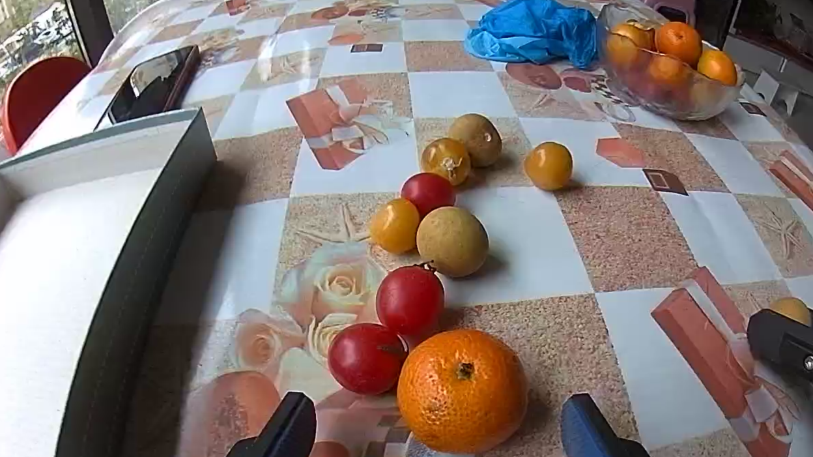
What's the length of the vector from the blue plastic bag near (528, 26) to the orange near (463, 383)? Measure in cm. Leave out the unit. Answer: 29.7
Estimate the distance from the camera to the blue plastic bag near (528, 26). Measure in cm. Leave out the unit. Answer: 28.2
Would you mind estimating how wide the orange near (463, 383) is? Measure in cm. Leave out the unit. Answer: 3.6
What is the depth value of the orange near (463, 383)? Measure in cm. Leave out the unit. Answer: 10.9
